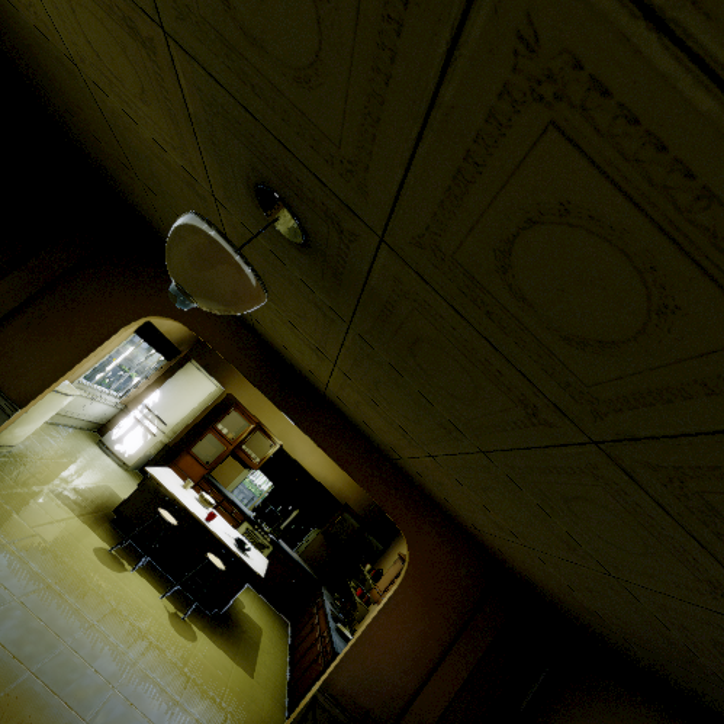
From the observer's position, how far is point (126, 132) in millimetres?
2913

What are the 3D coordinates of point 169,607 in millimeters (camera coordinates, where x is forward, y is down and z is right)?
(5508, 2826, -2193)

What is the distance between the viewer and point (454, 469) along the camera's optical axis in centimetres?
323

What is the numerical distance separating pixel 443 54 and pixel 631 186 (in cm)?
43

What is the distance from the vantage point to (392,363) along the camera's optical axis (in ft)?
8.14

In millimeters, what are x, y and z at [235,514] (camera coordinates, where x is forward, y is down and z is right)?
(8912, 2870, -2332)

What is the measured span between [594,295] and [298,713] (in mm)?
5153

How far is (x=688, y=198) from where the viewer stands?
0.72 metres

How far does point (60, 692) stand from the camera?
10.7 ft

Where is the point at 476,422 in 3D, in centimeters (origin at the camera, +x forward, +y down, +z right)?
(221, 30, 56)

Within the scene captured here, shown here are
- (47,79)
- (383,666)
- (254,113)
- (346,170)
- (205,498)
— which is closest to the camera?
(346,170)

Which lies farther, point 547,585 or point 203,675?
point 203,675

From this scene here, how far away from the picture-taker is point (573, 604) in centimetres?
372

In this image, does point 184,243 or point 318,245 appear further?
point 318,245

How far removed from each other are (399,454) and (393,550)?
17.3 feet

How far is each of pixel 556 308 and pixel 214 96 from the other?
1.41 m

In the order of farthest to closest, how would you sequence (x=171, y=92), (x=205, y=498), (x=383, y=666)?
(x=205, y=498), (x=383, y=666), (x=171, y=92)

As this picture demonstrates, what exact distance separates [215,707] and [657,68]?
5.61 m

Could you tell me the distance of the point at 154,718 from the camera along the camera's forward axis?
371cm

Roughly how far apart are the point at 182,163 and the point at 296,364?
2.48m

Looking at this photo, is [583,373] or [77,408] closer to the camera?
[583,373]

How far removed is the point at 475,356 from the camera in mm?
1699

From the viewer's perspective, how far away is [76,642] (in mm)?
3807
